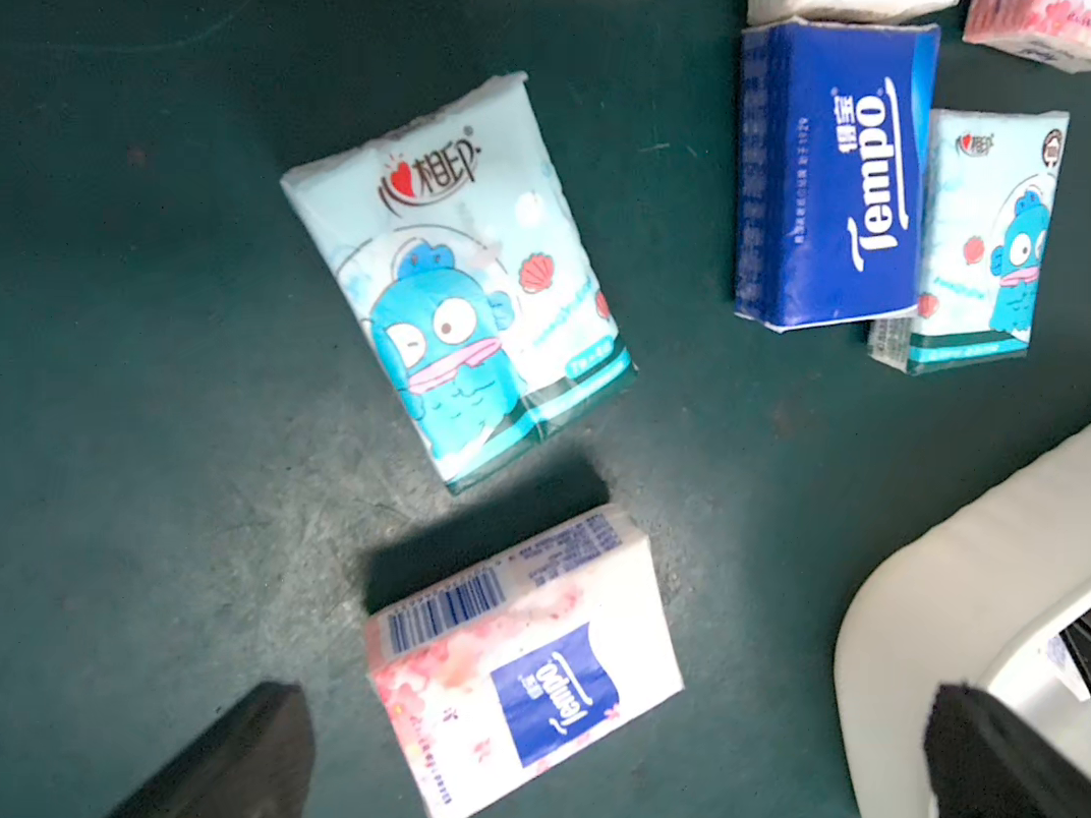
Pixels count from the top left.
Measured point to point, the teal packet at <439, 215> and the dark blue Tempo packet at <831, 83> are 101 millimetres apart.
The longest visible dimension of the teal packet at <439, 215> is 70 millimetres.
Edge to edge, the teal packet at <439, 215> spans 48 millimetres.
